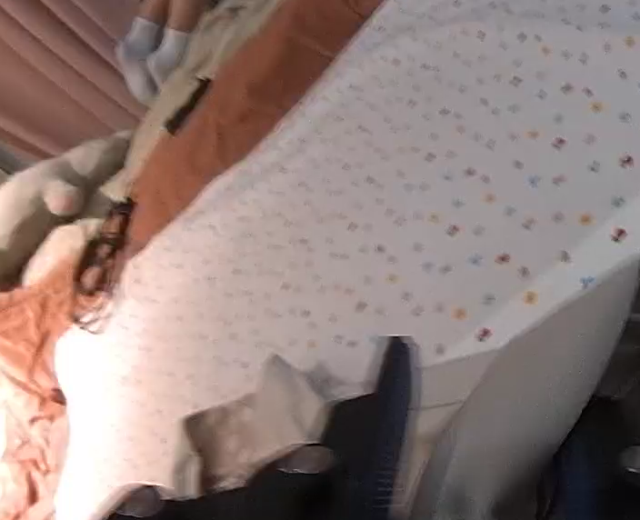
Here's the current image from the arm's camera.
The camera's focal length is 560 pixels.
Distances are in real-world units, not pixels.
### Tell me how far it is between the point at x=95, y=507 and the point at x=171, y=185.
18.7 inches

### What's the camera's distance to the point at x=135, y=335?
31.9 inches

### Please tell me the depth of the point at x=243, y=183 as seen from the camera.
27.5 inches

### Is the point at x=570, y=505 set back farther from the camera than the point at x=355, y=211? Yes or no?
No

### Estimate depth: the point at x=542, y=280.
10.1 inches

